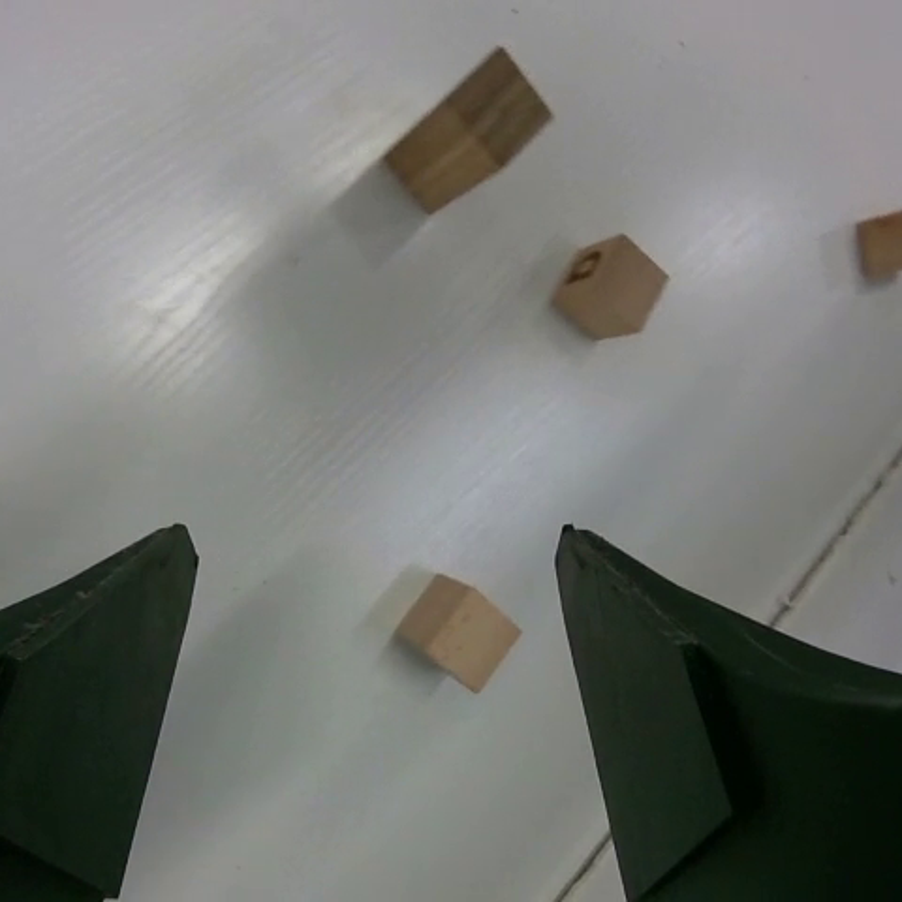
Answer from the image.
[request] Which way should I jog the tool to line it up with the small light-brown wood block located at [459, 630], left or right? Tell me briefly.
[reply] Should be right.
